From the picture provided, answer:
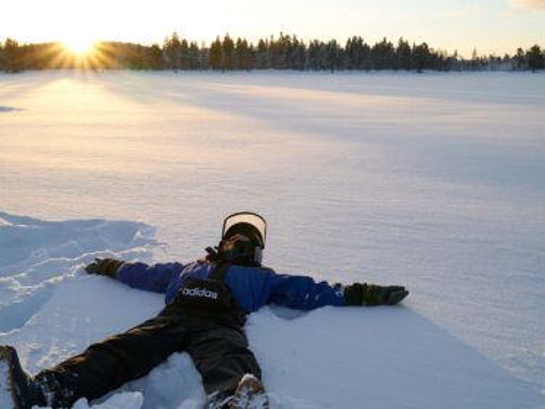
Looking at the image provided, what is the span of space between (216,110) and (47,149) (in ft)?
36.9

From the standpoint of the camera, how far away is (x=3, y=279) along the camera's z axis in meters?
4.01

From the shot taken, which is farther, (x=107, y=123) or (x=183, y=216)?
(x=107, y=123)

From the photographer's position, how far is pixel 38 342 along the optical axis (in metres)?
3.13

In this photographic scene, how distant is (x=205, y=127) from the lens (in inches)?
591

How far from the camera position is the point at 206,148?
11048 mm

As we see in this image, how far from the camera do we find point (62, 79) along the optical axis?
61110 millimetres

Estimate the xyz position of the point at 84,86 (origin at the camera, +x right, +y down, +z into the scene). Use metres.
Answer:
(-16.39, -10.22, 44.76)

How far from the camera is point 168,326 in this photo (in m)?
3.07

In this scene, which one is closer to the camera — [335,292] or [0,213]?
[335,292]

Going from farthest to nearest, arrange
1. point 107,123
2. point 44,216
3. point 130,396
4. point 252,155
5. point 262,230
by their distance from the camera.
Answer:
point 107,123 → point 252,155 → point 44,216 → point 262,230 → point 130,396

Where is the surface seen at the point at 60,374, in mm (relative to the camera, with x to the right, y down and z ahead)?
(-1048, 842, 2531)

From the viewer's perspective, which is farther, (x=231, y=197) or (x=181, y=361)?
(x=231, y=197)

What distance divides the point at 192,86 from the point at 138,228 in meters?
39.9

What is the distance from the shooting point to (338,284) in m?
3.66

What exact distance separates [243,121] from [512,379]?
14456 millimetres

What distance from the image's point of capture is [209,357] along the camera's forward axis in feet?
9.24

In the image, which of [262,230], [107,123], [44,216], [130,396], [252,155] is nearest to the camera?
[130,396]

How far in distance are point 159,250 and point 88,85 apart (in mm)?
47419

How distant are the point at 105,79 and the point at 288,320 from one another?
63687mm

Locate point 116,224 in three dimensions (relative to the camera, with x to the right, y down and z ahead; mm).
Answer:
(-1651, 209, 5418)

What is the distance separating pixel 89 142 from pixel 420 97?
23246mm

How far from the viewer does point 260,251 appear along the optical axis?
12.8 ft
